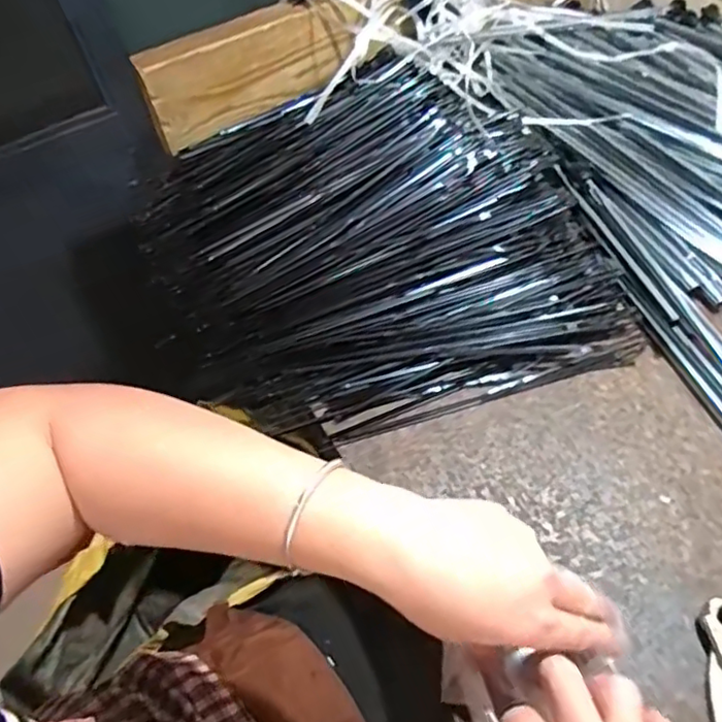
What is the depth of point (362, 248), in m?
0.51
